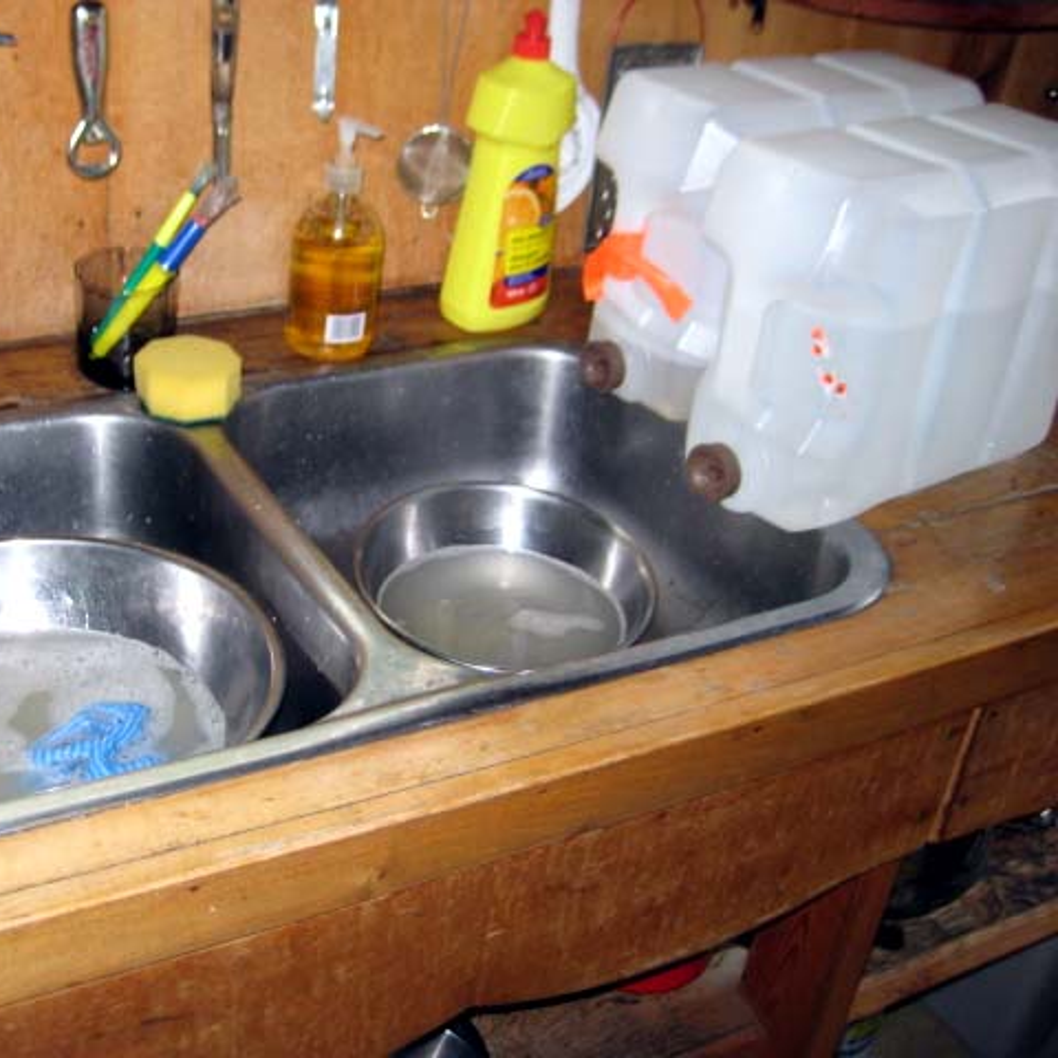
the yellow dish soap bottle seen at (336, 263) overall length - 0.7 feet
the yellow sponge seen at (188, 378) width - 0.3 feet
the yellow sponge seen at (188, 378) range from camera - 5.3 feet
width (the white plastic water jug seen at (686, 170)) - 0.5 feet
